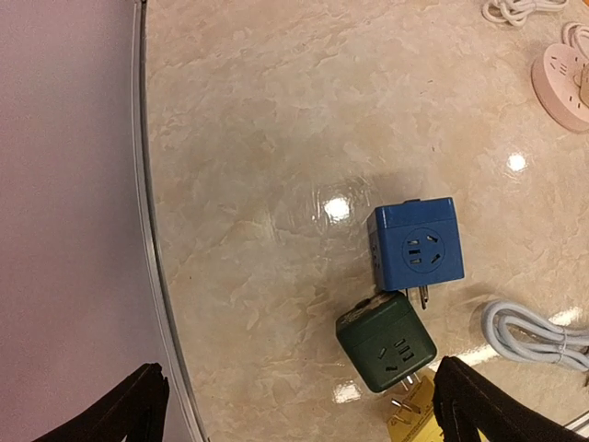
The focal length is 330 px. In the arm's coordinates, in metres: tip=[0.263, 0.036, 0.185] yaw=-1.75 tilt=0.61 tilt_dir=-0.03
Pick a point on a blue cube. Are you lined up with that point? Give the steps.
Blue cube: at (414, 234)
Where the gripper would land if it went straight down: (321, 311)
Error right in the image ≈ 0.068 m
Error up in the image ≈ 0.057 m
Image right, in the arm's axes = (cos(yaw), sin(yaw)) = (cos(-1.75), sin(-1.75)) = (-0.178, -0.984)
Image up, in the arm's axes = (-sin(yaw), cos(yaw)) = (0.984, -0.178)
Move = error right × image right + error up × image up = 0.068 × (-0.178, -0.984) + 0.057 × (0.984, -0.178) = (0.044, -0.077) m
Target = tip + move = (0.263, 0.036) + (0.044, -0.077) = (0.307, -0.041) m
Length of the move = √(0.044² + (-0.077)²) = 0.089 m
Lined up (within 0.02 m)? 0.089 ≥ 0.02, so no
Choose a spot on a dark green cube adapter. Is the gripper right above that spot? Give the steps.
Dark green cube adapter: at (383, 336)
Where the gripper would land if it went straight down: (321, 311)
Error right in the image ≈ 0.045 m
Error up in the image ≈ -0.012 m
Image right, in the arm's axes = (cos(yaw), sin(yaw)) = (cos(-1.75), sin(-1.75)) = (-0.178, -0.984)
Image up, in the arm's axes = (-sin(yaw), cos(yaw)) = (0.984, -0.178)
Move = error right × image right + error up × image up = 0.045 × (-0.178, -0.984) + (-0.012) × (0.984, -0.178) = (-0.020, -0.042) m
Target = tip + move = (0.263, 0.036) + (-0.020, -0.042) = (0.243, -0.006) m
Length of the move = √((-0.020)² + (-0.042)²) = 0.047 m
Lined up (within 0.02 m)? 0.047 ≥ 0.02, so no
